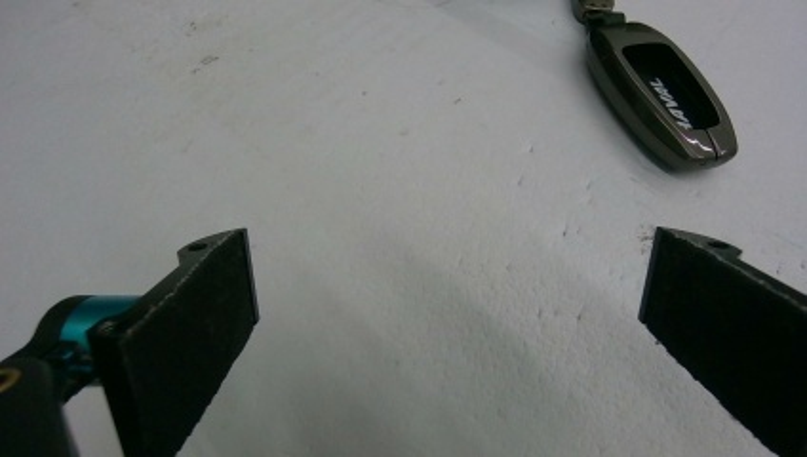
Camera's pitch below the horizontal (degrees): 59
